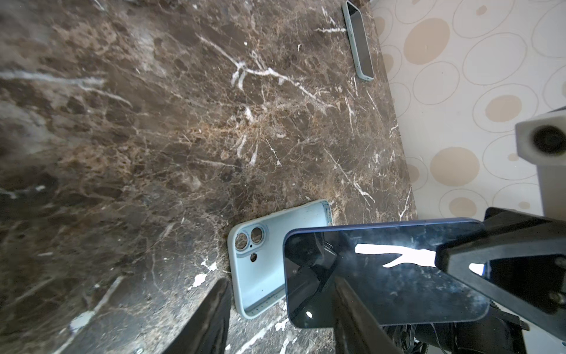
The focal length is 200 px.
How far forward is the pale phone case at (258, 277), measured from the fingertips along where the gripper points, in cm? ~6.4 cm
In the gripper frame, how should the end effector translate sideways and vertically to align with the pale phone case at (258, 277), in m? left: 0.019 m, then down: 0.072 m
